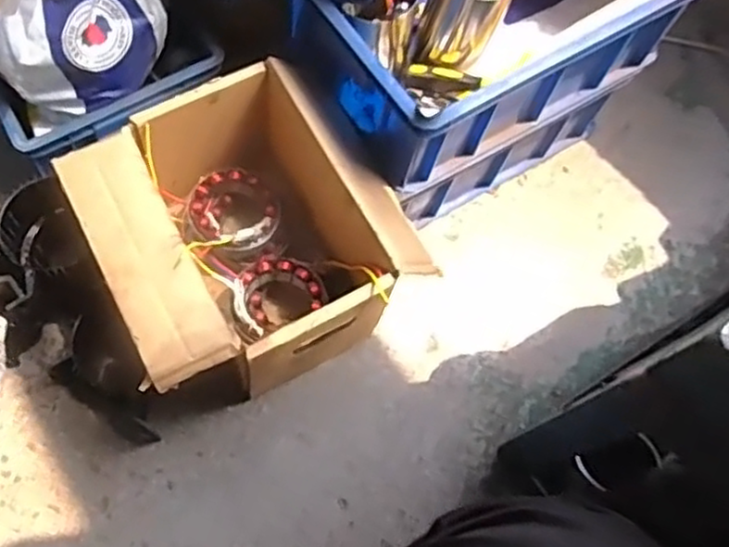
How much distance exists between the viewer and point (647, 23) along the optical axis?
857 mm

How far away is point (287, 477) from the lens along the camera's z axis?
83.7 centimetres

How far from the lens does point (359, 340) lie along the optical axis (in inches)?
35.33

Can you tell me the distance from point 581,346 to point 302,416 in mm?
362

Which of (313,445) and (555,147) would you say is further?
(555,147)

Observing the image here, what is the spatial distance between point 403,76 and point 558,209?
306 mm

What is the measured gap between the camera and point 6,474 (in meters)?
0.784

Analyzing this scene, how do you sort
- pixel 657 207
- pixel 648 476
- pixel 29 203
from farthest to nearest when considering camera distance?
pixel 657 207 > pixel 29 203 > pixel 648 476

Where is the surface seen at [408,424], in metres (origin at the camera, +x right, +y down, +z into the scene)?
(0.045, 0.181, 0.882)

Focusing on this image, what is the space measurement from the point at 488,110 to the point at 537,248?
0.270 m

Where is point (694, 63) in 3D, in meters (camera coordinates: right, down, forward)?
(0.480, -0.318, 1.163)

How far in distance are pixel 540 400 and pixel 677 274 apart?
26.3 centimetres

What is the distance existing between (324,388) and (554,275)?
1.128ft

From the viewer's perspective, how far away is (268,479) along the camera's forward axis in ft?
2.732

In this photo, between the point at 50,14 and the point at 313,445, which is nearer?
the point at 50,14

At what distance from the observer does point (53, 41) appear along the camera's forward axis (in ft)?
2.461

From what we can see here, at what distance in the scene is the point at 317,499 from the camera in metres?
0.831

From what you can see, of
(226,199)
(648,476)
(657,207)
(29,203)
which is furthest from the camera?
(657,207)

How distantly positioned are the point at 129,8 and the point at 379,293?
1.433 feet

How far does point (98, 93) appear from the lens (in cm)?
81.7

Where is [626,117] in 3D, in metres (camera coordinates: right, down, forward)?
(0.372, -0.233, 1.124)

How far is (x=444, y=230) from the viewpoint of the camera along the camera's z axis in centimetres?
99.0

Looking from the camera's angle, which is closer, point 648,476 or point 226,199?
point 648,476
